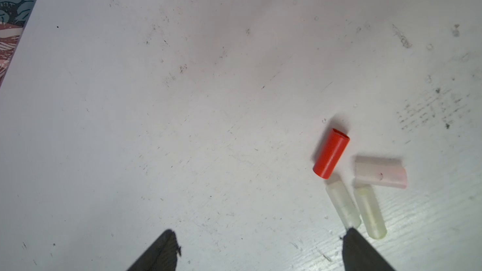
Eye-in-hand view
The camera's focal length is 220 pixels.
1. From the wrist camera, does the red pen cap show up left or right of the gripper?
right
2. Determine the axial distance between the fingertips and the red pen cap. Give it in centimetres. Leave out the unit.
9
